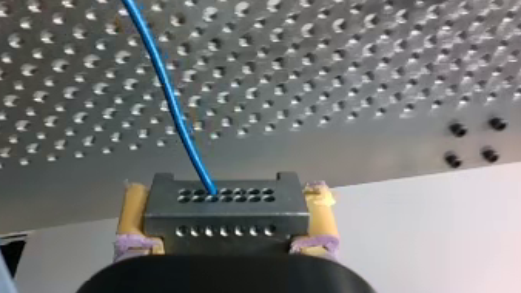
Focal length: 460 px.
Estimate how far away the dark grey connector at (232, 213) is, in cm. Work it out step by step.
Actual size ≈ 4.0 cm
Edges: (144, 213), (307, 213)
Size in pixels = 307 - 144 = 163 px
Depth = focal length * actual size / size in pixels = 460 * 4.0 / 163 = 11.3 cm
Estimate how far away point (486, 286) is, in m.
0.78
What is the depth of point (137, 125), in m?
0.32
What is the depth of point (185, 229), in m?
0.11
